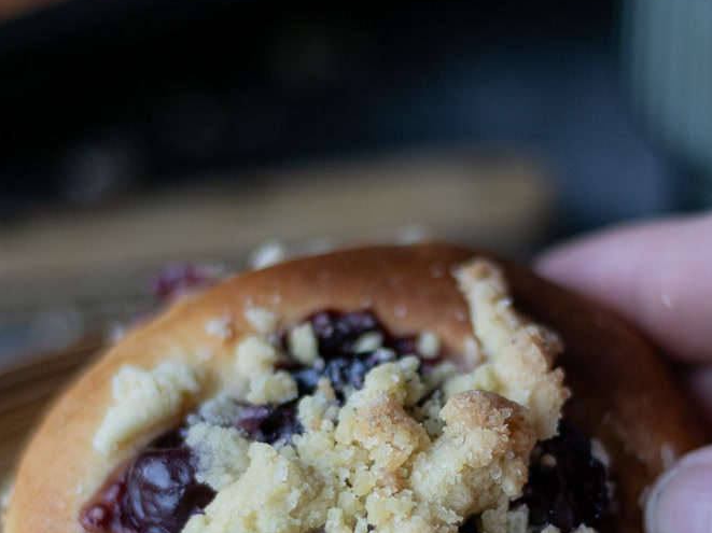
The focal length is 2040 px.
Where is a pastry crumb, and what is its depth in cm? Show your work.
Position in the image: (144, 402)
Opposite edges: (93, 442), (191, 366)
Apparent span = sqrt((191 - 93)^2 + (442 - 366)^2) = 124 px
True span: about 1.6 cm
Depth = focal length * true span / apparent span = 2040 * 1.6 / 124 = 26.3 cm
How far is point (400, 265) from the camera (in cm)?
27.1
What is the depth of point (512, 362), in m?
0.26
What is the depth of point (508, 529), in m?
0.25
